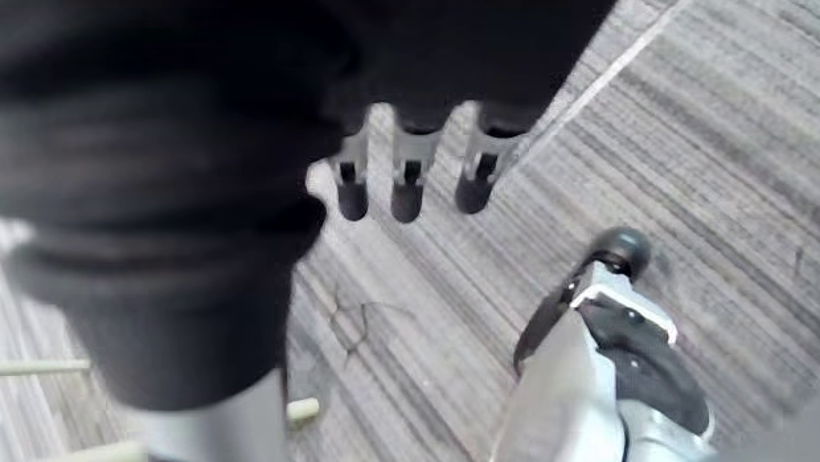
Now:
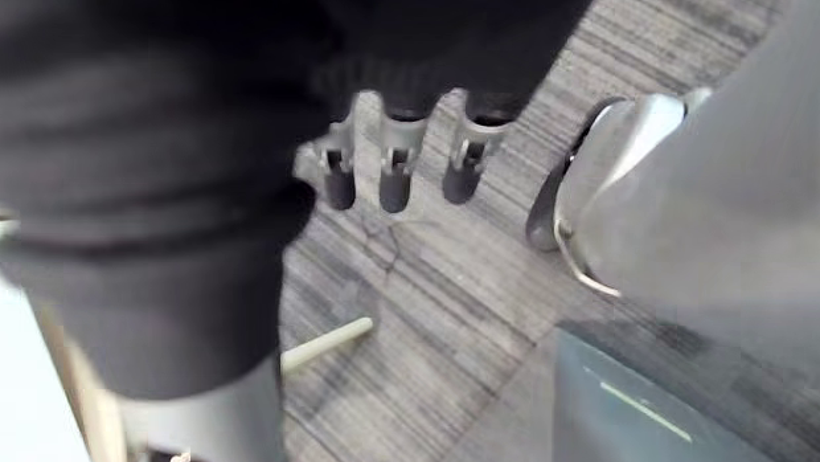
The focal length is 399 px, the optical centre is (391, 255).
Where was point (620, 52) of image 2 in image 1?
[646, 182]
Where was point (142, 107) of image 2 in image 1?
on the gripper
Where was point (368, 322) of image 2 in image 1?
[315, 405]
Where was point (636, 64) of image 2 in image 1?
[663, 198]
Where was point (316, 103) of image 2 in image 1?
on the gripper
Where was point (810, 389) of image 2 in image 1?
out of view
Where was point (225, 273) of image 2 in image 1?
on the gripper
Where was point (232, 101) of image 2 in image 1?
on the gripper
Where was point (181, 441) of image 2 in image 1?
on the gripper
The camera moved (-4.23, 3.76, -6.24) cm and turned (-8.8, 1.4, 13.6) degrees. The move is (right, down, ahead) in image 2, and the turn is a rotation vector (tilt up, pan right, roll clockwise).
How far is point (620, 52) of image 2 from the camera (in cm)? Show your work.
Same point in image 1: (646, 182)
Lens distortion: small
With the camera's turn undone = (646, 182) rotated by (8.8, -1.4, -13.6) degrees = (613, 58)
Parallax in x = 613 - 620 = -7 px, too small to triangulate
Depth ≈ 45.4 cm
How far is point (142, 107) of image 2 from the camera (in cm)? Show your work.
Same point in image 1: it moves with the camera, so can't triangulate
Depth ≈ 4.0 cm
